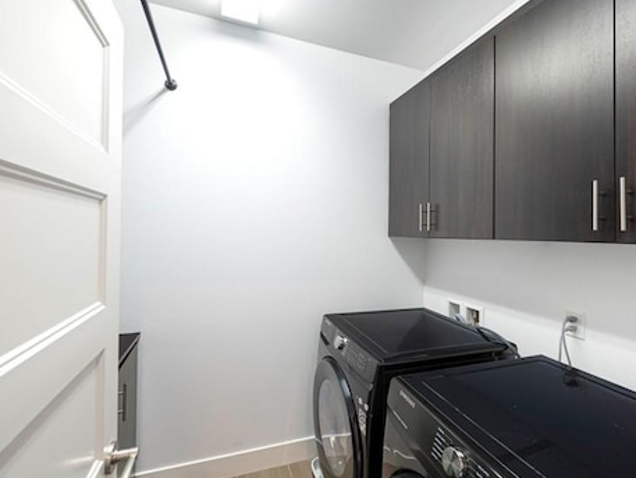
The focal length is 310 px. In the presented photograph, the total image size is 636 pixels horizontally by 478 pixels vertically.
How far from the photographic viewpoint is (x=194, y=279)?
5.72ft

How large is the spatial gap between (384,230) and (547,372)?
44.6 inches

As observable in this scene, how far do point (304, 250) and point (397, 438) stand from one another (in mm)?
1117

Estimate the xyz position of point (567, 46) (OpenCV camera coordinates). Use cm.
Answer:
(79, -61, 91)

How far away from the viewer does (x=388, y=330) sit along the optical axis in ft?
5.22

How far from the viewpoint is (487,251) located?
65.7 inches

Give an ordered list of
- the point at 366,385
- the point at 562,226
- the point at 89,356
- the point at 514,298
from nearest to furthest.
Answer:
1. the point at 89,356
2. the point at 562,226
3. the point at 366,385
4. the point at 514,298

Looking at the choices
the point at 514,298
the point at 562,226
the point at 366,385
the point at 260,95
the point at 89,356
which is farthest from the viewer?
the point at 260,95

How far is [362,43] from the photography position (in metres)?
1.82

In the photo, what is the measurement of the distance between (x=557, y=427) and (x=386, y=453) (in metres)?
0.52

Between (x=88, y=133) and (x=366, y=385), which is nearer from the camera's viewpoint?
(x=88, y=133)

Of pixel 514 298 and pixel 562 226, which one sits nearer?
pixel 562 226

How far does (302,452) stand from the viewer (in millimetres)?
1959

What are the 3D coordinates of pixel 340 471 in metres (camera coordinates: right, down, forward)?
(0.10, 1.02, 1.42)

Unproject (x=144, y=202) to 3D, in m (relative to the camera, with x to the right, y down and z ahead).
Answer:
(-0.91, -0.20, 1.65)

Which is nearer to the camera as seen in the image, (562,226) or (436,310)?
(562,226)

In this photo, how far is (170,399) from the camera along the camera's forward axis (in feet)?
5.71

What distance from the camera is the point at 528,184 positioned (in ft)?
3.50

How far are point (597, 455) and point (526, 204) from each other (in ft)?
2.38

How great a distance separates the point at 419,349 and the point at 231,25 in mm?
1968

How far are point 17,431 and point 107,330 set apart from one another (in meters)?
0.40

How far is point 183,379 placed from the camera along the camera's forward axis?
175 cm

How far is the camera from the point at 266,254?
1.85 meters
